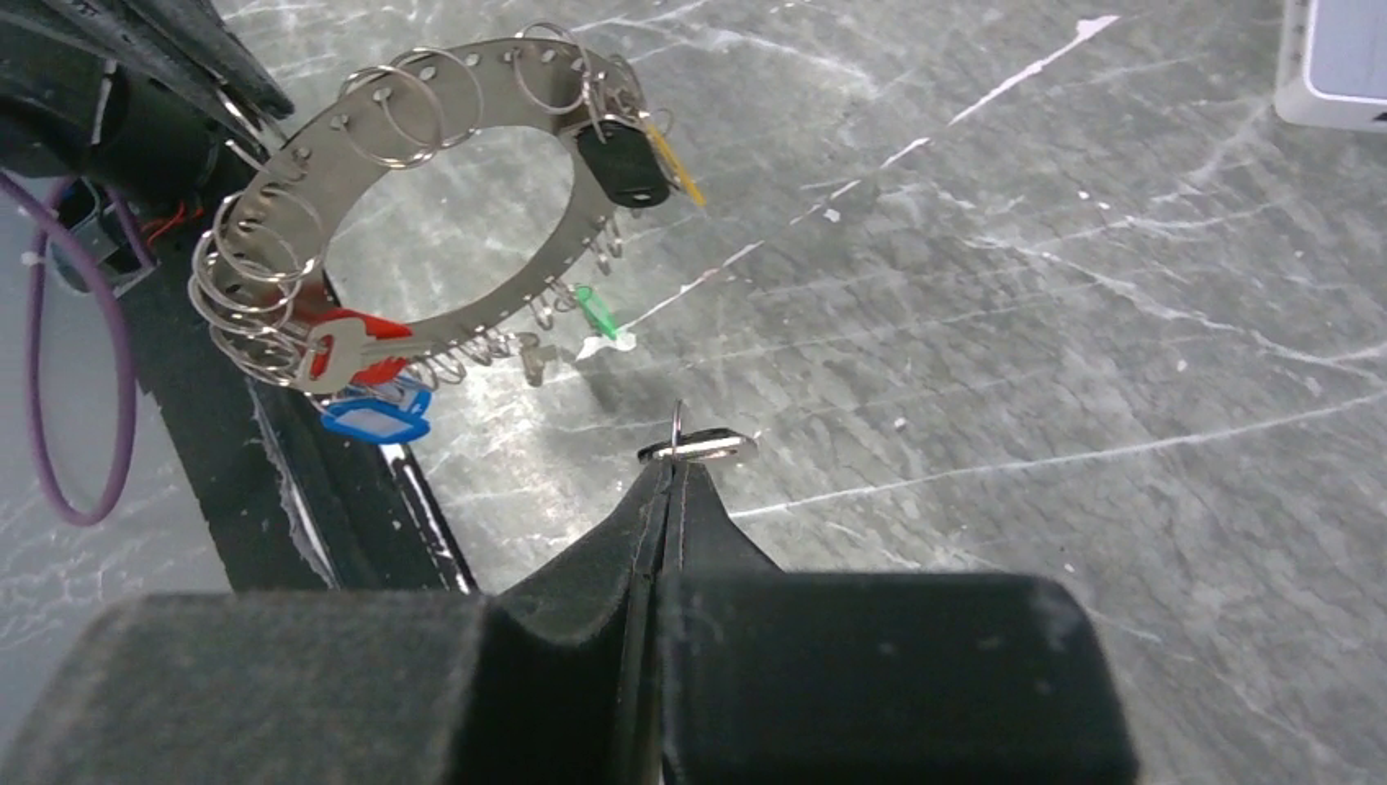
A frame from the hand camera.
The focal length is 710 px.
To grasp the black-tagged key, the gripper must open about 2 cm.
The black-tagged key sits 21 cm from the camera.
